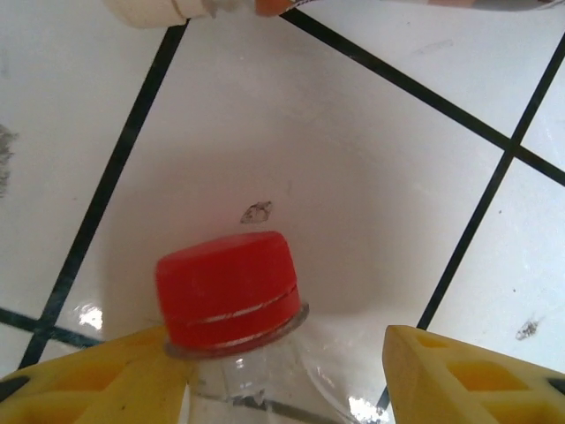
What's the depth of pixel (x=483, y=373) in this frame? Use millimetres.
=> 70
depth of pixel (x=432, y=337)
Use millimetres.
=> 81
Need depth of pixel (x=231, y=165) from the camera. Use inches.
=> 3.6
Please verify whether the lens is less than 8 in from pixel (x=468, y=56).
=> Yep
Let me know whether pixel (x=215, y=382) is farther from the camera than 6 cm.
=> Yep
